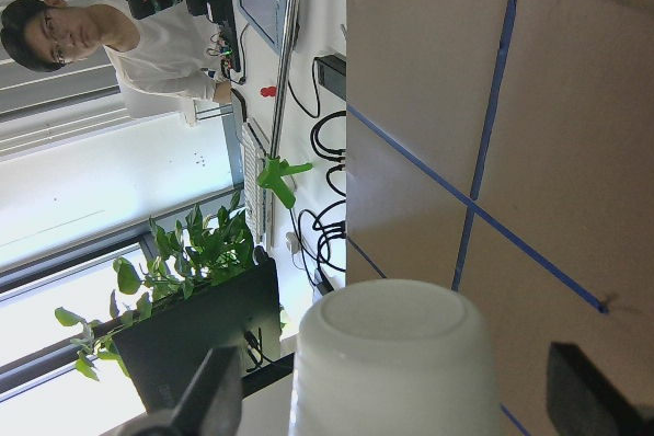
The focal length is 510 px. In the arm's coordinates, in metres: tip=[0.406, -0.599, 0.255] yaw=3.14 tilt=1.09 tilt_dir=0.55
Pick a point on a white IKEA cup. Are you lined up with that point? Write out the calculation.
White IKEA cup: at (392, 358)
Spot straight below the gripper: (390, 360)
Error right in the picture ≈ 0.014 m
Error up in the picture ≈ 0.024 m
Picture right, in the arm's axes = (cos(yaw), sin(yaw)) = (cos(3.14), sin(3.14)) = (-1.000, 0.002)
Picture up, in the arm's axes = (-sin(yaw), cos(yaw)) = (-0.002, -1.000)
Move = error right × picture right + error up × picture up = 0.014 × (-1.000, 0.002) + 0.024 × (-0.002, -1.000) = (-0.014, -0.024) m
New position = tip + move = (0.406, -0.599) + (-0.014, -0.024) = (0.392, -0.623) m
Distance to move = √((-0.014)² + (-0.024)²) = 0.028 m
Lined up (within 0.02 m)? 0.028 ≥ 0.02, so no
